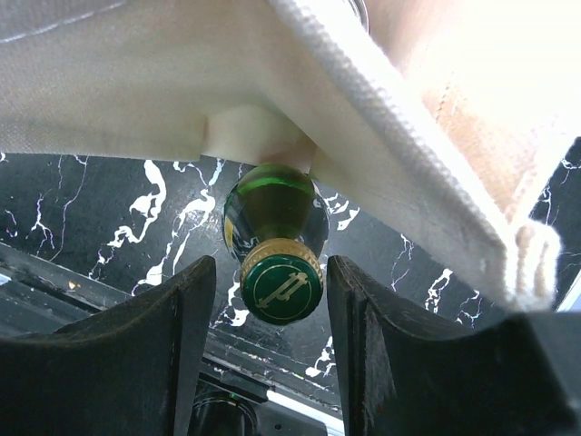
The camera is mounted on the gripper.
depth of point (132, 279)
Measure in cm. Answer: 30.4 cm.
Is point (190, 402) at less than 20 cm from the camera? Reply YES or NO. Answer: YES.
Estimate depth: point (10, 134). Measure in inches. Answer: 3.8 in.
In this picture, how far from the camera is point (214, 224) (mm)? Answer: 298 mm.
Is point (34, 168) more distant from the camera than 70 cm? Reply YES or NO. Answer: NO.
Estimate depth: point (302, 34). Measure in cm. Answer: 4.2 cm.
